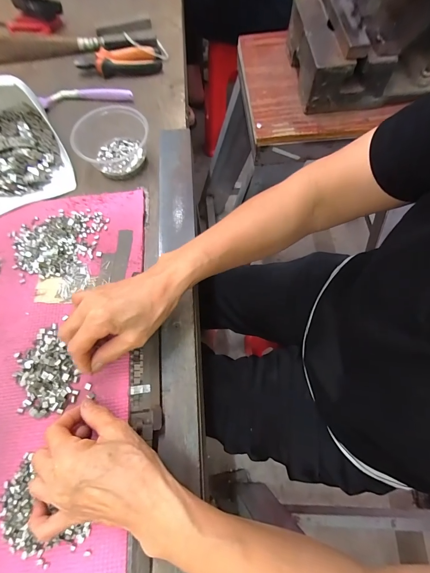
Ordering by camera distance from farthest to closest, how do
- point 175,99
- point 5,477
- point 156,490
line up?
point 175,99
point 5,477
point 156,490

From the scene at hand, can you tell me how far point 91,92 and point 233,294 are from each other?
0.445 metres

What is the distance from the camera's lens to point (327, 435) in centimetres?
40.7

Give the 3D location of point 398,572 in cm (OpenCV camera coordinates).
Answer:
(15.0, 23.3, 23.1)

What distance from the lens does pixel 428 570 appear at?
0.714 feet

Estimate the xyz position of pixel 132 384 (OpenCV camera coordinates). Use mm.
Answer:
(-87, 103, 300)

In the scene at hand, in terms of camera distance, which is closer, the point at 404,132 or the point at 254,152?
the point at 404,132

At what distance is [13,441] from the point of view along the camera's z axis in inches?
11.65

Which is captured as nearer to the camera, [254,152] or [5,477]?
[5,477]

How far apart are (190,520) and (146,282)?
0.198m

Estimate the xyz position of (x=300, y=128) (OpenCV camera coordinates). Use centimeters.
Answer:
(15.1, -27.9, 50.0)

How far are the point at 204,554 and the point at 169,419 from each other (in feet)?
0.384

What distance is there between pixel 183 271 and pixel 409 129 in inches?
9.43

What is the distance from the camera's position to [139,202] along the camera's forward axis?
1.320ft

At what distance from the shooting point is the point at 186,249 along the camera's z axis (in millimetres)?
305

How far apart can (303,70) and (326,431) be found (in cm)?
59.6

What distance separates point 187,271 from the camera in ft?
0.939

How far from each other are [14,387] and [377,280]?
0.408m

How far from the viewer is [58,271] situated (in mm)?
362

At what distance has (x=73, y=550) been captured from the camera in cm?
25.9

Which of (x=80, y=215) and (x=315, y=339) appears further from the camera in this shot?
(x=315, y=339)

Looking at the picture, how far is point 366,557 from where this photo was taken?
0.761 meters

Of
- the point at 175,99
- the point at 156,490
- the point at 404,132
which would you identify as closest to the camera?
the point at 156,490
